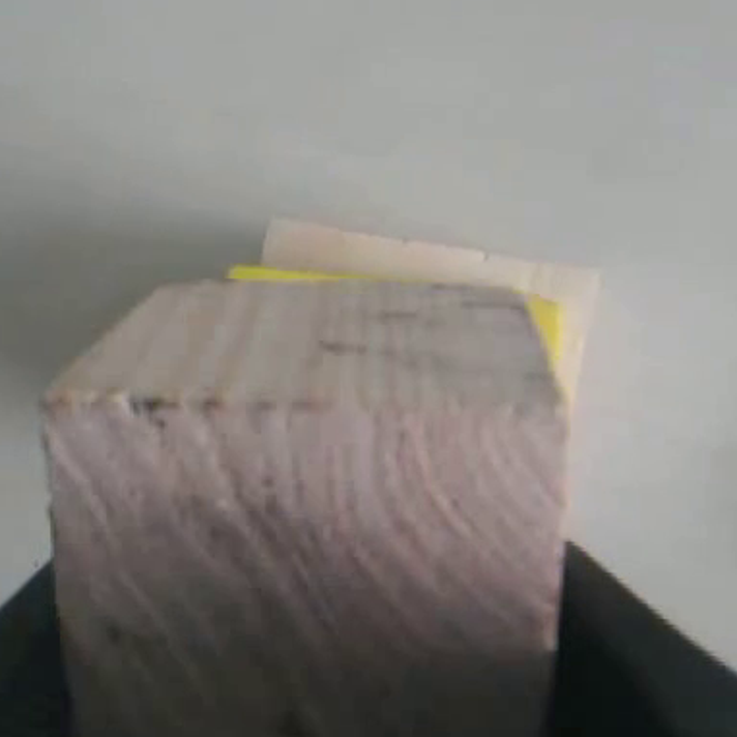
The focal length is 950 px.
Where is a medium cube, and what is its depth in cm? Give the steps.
Position in the image: (308, 563)
Opposite edges: (53, 539), (561, 571)
Span in the image = √((561 − 53)² + (571 − 539)²) = 509 px
True span ≈ 4.8 cm
Depth = focal length × true span ÷ span in the image = 950 × 4.8 ÷ 509 = 9.0 cm
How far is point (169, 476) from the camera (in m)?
0.088
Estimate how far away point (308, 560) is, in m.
0.089
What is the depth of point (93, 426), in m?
0.088
